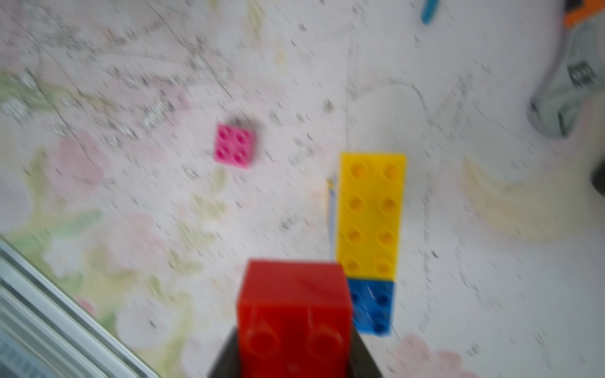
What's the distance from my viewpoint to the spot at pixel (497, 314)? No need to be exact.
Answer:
273 millimetres.
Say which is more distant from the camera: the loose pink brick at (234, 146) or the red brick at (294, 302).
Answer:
The loose pink brick.
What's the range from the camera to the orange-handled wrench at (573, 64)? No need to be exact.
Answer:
223 millimetres.
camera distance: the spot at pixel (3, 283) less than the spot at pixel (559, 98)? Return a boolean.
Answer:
False
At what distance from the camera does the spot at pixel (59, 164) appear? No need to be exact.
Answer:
258 millimetres.
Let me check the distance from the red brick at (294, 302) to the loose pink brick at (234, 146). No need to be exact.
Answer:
182 millimetres.
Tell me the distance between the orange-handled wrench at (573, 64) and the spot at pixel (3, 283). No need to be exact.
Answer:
601 millimetres.
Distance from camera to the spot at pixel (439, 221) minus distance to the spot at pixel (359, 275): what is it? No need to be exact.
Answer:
116 millimetres.
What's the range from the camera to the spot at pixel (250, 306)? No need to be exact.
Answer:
71 millimetres.
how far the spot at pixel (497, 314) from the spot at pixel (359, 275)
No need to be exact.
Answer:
224 millimetres.
